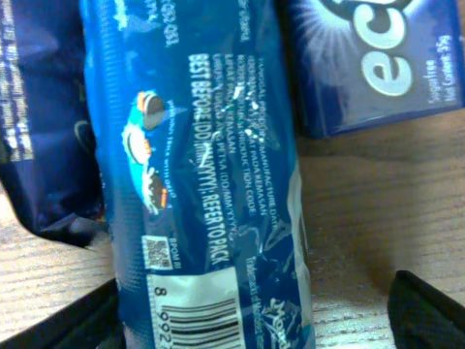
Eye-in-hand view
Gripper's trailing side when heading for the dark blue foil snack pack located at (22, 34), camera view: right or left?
right
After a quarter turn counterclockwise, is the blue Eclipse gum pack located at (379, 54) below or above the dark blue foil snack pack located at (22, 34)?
above
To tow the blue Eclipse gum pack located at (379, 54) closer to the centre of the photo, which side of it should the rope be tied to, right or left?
left
